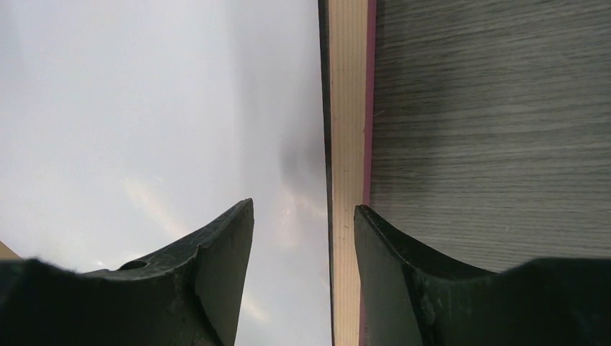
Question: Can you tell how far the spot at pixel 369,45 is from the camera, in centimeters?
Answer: The camera is 13.3cm from the spot at pixel 369,45.

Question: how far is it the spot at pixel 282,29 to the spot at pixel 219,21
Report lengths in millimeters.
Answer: My estimate is 37mm.

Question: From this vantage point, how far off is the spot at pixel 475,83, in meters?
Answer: Roughly 0.134m from the viewpoint.

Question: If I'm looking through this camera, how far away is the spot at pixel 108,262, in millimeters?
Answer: 304mm from the camera.

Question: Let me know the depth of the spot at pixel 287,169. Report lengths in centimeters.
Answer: It's roughly 18.7cm from the lens.

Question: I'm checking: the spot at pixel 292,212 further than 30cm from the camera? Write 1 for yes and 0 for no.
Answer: 0

